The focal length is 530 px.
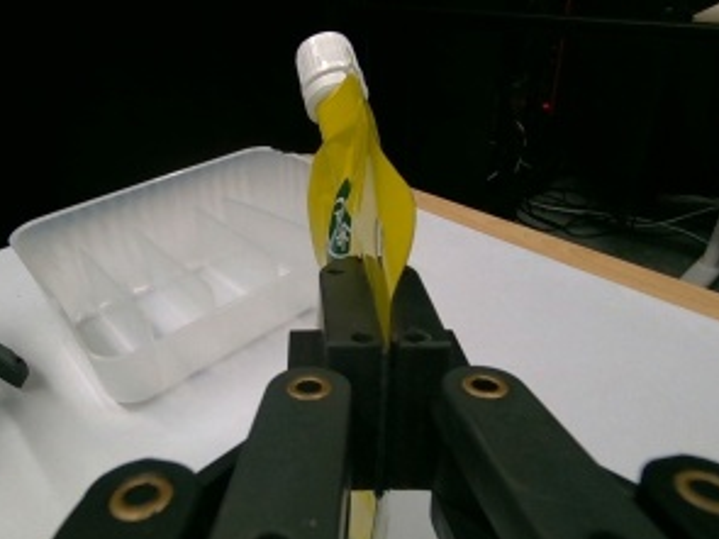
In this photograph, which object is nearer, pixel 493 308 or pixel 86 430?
pixel 86 430

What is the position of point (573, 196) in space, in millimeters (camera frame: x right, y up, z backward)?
(828, 286, -2122)

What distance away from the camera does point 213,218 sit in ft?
1.47

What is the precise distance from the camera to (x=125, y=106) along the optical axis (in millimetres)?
1078

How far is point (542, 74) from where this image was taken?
2000 mm

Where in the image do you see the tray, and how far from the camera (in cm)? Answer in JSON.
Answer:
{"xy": [169, 274], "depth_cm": 40.3}

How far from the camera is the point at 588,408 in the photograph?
347 mm

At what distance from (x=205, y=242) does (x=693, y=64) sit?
180.4 cm

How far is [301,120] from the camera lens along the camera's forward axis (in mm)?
1529

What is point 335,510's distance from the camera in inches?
1.99

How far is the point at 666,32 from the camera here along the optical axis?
978 mm

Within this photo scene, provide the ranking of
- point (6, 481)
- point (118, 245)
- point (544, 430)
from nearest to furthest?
1. point (544, 430)
2. point (6, 481)
3. point (118, 245)

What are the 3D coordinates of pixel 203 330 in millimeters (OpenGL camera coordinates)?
(-104, -40, -345)

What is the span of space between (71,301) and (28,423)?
0.11 metres

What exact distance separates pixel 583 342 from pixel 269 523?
0.39 meters

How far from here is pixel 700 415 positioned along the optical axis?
0.34 m

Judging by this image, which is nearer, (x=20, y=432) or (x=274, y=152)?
(x=20, y=432)

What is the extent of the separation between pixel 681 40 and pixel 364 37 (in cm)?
81.4

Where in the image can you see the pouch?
(357, 191)
